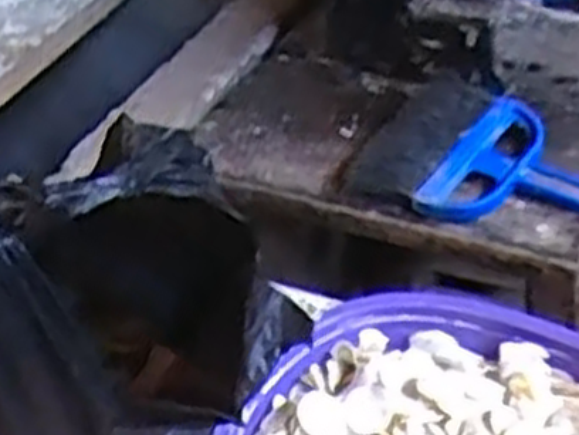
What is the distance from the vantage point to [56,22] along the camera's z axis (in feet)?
3.631

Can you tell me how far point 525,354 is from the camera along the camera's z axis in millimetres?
633

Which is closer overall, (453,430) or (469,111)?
(453,430)

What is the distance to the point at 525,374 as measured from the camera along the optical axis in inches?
24.55

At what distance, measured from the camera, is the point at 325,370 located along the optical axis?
0.673 metres

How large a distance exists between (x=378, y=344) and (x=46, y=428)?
0.890ft

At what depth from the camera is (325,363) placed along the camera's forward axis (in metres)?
0.675

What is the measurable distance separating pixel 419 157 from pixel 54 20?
0.450 m

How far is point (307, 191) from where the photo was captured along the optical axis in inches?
33.79

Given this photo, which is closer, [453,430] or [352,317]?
[453,430]

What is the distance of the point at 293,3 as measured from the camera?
1.188 m

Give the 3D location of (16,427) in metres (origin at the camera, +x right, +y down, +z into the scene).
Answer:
(-0.111, 0.085, 0.443)

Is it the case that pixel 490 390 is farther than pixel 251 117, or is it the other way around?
pixel 251 117

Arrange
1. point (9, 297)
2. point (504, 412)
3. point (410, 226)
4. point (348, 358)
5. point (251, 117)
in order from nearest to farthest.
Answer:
point (9, 297) → point (504, 412) → point (348, 358) → point (410, 226) → point (251, 117)

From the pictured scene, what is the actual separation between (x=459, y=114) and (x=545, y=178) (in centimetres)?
10.2

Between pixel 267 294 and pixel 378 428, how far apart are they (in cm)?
14.0

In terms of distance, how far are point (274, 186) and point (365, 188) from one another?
81 mm

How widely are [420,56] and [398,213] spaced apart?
0.166 meters

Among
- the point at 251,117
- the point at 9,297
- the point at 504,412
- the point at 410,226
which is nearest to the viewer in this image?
the point at 9,297

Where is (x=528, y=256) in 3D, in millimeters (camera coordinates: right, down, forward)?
(172, 28, 778)

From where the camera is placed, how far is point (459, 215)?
80.5 cm

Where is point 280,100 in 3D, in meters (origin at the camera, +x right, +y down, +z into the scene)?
(-0.008, -0.103, 0.970)

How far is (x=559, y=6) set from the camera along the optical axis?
0.990 meters
